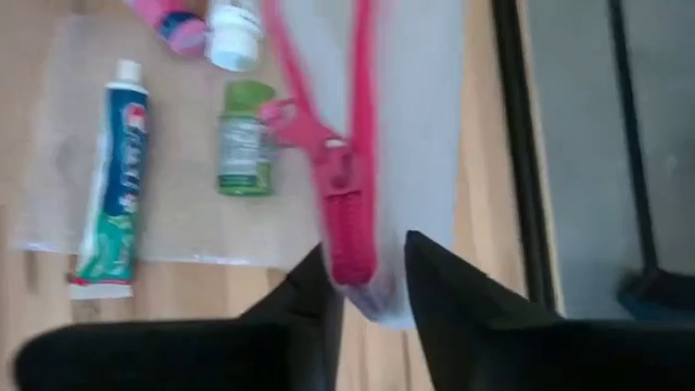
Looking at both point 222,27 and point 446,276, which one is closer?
point 446,276

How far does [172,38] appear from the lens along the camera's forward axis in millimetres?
303

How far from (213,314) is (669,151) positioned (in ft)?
5.585

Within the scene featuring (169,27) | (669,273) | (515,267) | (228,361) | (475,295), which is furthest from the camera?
(669,273)

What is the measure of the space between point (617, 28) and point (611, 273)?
90.8 cm

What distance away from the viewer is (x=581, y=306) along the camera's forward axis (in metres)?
1.235

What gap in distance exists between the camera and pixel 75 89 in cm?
31.6

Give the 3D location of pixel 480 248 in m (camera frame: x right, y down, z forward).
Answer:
(0.144, 0.058, 0.376)

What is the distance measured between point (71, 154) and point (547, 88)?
54.88 inches

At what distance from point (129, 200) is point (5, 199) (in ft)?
0.373

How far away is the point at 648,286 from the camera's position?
3.997ft

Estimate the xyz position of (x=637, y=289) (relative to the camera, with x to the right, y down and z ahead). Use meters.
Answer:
(1.041, 0.341, 1.236)

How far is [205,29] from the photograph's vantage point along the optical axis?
1.019 feet

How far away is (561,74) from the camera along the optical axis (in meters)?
1.260

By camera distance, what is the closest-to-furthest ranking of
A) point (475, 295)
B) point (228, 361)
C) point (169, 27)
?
point (228, 361) < point (475, 295) < point (169, 27)

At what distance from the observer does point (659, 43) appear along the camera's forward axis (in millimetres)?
1325

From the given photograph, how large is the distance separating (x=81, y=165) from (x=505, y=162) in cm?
42.2

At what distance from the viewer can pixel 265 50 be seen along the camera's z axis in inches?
13.72

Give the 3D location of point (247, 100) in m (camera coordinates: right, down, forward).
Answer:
(-0.085, -0.080, 0.299)

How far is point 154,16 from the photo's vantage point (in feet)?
0.983

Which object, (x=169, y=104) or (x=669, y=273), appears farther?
(x=669, y=273)

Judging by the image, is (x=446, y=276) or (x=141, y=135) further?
(x=141, y=135)

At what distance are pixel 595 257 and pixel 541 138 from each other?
112.7 cm
